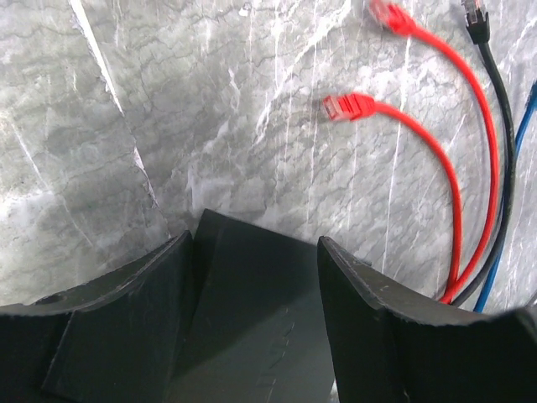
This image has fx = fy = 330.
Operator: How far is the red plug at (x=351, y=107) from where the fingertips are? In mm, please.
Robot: 106 mm
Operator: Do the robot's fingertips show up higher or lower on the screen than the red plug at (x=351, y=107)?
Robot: lower
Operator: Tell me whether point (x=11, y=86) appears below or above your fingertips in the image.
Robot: above
